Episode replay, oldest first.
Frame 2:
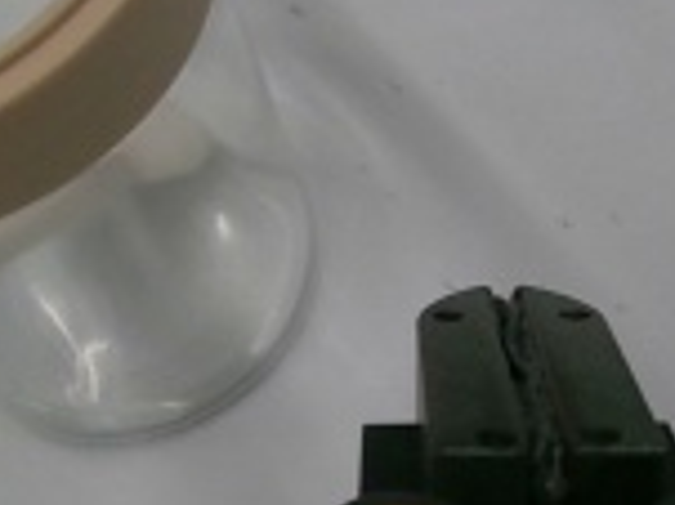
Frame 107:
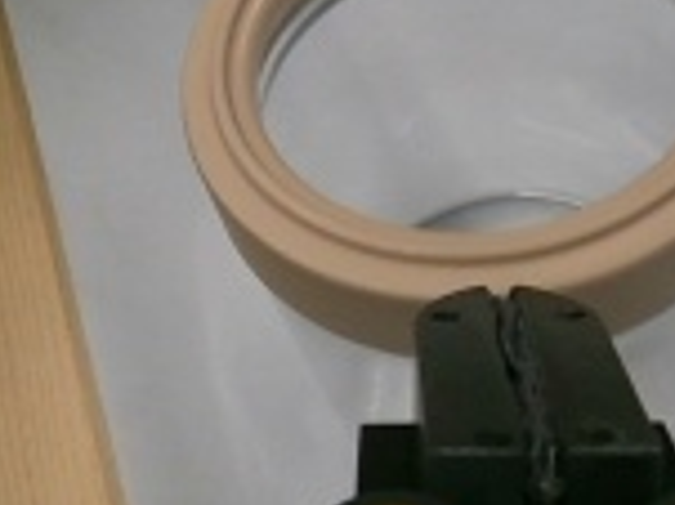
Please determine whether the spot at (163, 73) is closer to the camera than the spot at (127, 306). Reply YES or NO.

NO

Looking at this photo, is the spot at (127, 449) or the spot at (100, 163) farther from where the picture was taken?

the spot at (100, 163)

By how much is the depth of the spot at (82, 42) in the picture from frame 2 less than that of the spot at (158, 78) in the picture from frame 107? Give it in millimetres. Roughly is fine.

143 millimeters

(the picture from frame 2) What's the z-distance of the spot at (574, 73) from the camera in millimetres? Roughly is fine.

218 millimeters

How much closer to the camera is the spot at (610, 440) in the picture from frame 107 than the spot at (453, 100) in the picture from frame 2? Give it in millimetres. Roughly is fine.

146 millimeters

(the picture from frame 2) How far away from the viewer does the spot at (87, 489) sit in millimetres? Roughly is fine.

189 millimeters

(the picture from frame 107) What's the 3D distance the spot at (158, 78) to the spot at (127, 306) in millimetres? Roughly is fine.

68 millimeters

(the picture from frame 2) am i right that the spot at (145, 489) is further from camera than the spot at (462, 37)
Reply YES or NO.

NO

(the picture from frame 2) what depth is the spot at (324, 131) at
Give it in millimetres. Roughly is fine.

222 millimeters

